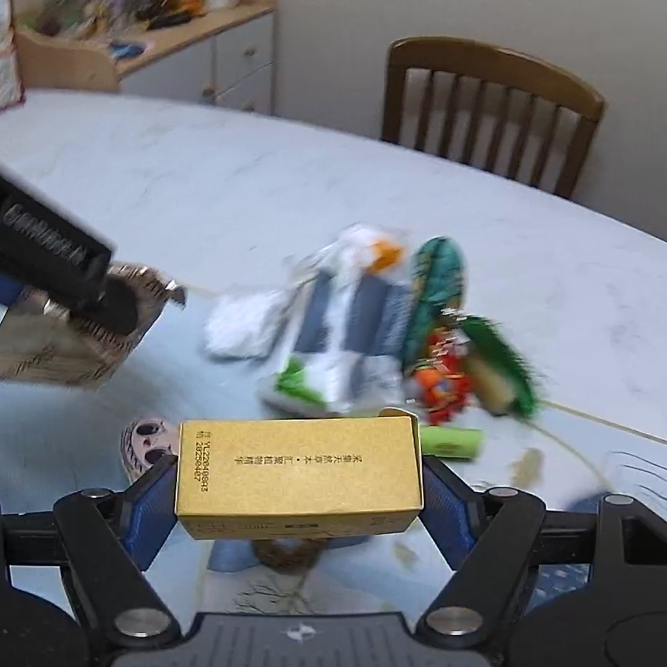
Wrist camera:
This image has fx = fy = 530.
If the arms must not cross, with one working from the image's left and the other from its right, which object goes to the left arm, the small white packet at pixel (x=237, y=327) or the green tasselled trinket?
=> The small white packet
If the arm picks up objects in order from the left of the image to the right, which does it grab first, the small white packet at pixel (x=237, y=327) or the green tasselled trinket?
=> The small white packet
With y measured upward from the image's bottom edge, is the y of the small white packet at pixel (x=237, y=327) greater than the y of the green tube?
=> Yes
